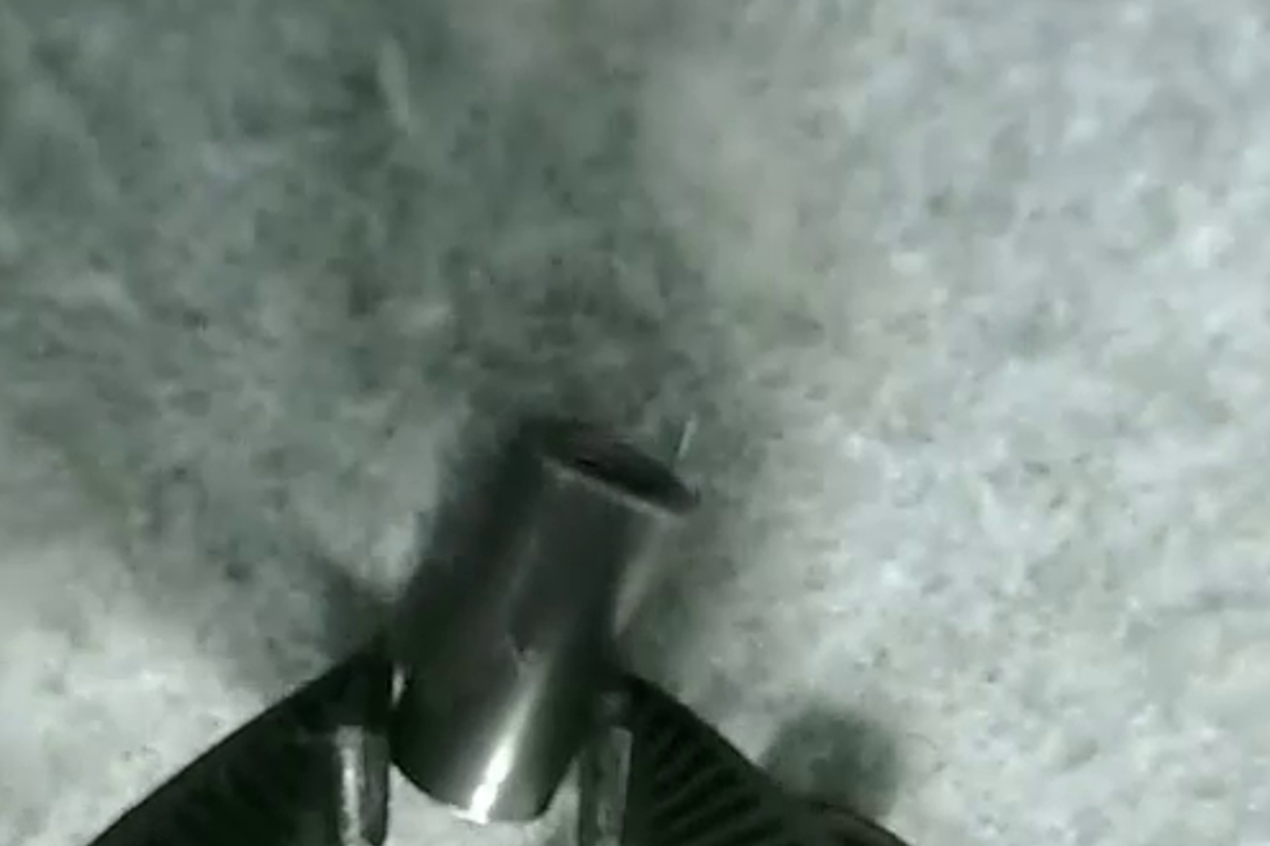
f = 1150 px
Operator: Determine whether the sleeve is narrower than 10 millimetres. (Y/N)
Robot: N
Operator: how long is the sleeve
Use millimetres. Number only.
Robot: 39
